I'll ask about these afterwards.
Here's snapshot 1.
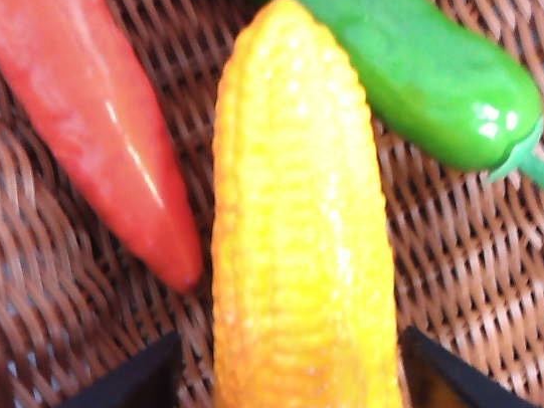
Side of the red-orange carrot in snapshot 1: left.
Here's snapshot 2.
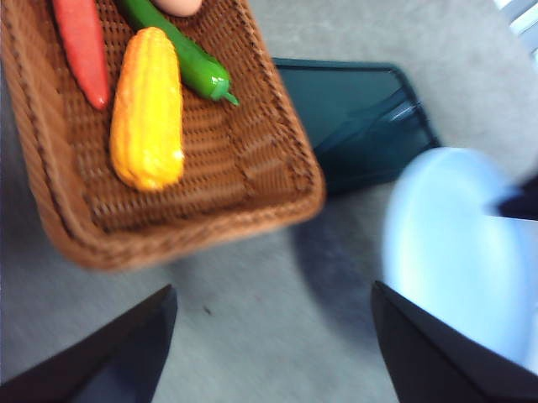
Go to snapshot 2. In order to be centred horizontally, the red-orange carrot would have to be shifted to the right.
